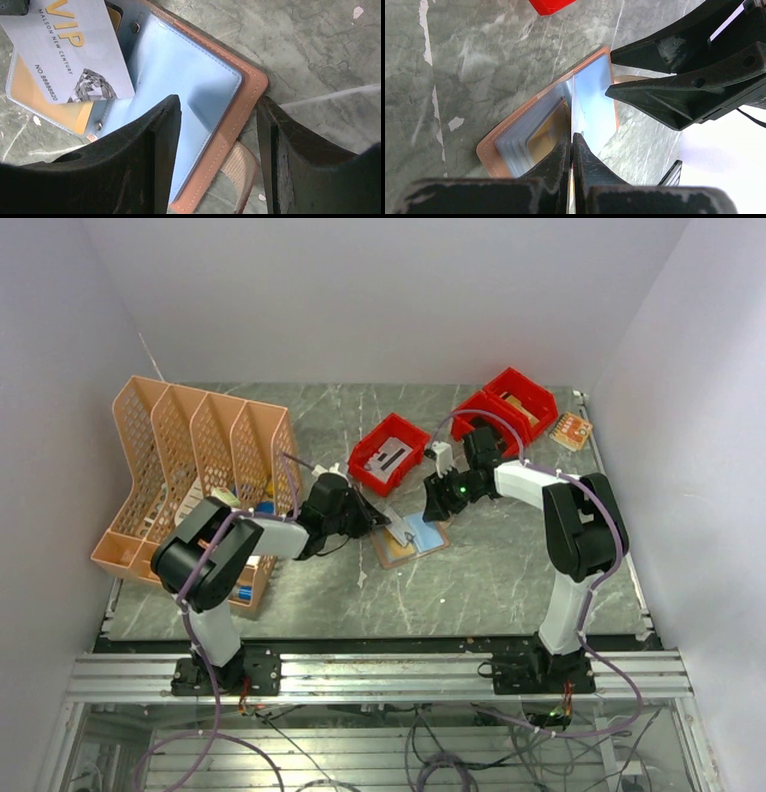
Taken left-right from the claw, the open tan leather card holder at (235,105) is located 0.6cm to the right.
Ignoring sideways offset, the whitish-grey plastic VIP card at (63,21) is ahead of the fingertips along the tool axis by 2.8cm.
Relative to my fingers, the whitish-grey plastic VIP card at (63,21) is on my left.
